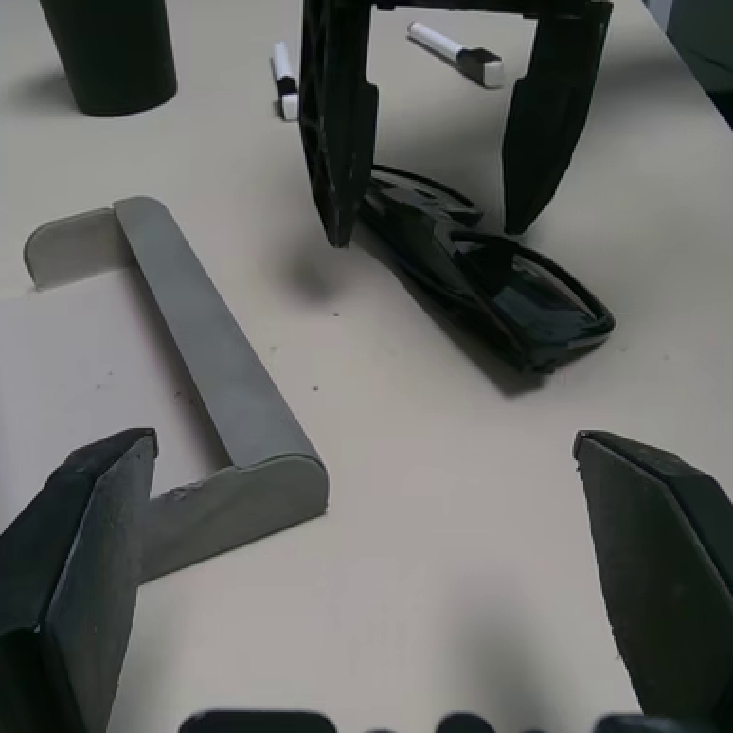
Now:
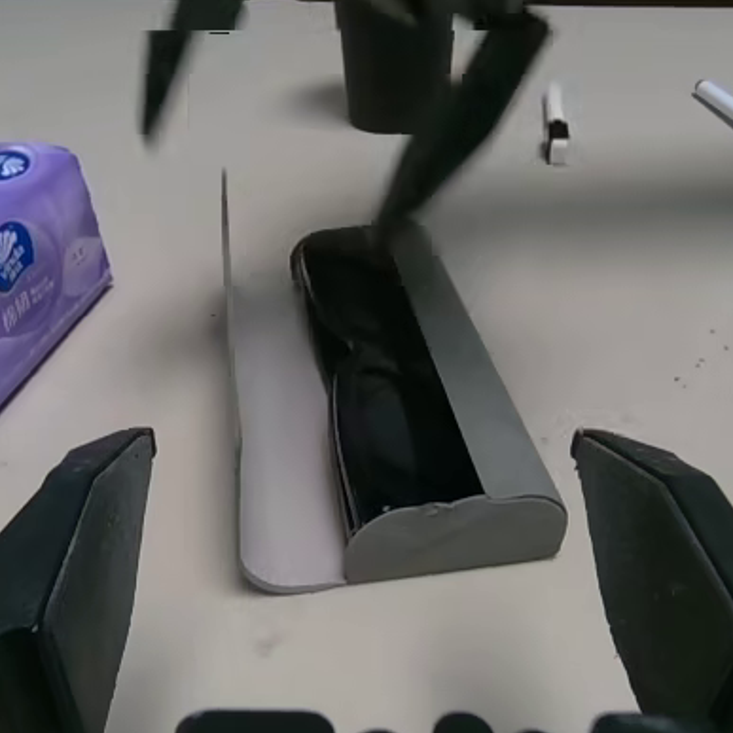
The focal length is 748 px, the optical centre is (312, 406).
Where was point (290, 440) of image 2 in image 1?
[46, 452]
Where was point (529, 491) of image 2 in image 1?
[279, 451]
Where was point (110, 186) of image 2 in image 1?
out of view
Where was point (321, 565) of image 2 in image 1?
hidden
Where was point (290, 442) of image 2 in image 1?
[47, 454]
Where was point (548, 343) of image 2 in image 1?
[298, 298]
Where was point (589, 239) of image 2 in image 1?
hidden
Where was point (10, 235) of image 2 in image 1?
out of view
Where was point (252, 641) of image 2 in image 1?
hidden
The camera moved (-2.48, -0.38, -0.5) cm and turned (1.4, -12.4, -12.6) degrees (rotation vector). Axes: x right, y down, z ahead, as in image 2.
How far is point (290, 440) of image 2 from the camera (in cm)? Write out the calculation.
Same point in image 1: (46, 452)
Lens distortion: small
Corrected for the turn = (46, 452) rotated by (-1.4, 12.4, 12.6) degrees = (211, 428)
Shift in x = 211 − 290 = -79 px
Pixels from centre = 211 − 312 = -101 px
Depth = (focal length × move right − pixels from centre × move ahead) / shift = (748 × (-2.48) − (-101) × (-0.5)) / (-79) = (-1855.04 − 50.5) / (-79) = -1905.54 / (-79) = 24.1 cm
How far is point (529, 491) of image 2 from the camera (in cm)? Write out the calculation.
Same point in image 1: (279, 451)
Lens distortion: small
Corrected for the turn = (279, 451) rotated by (-1.4, 12.4, 12.6) degrees = (430, 480)
Shift in x = 430 − 529 = -99 px
Pixels from centre = 430 − 312 = 118 px
Depth = (focal length × move right − pixels from centre × move ahead) / shift = (748 × (-2.48) − 118 × (-0.5)) / (-99) = (-1855.04 − (-59)) / (-99) = -1796.04 / (-99) = 18.1 cm
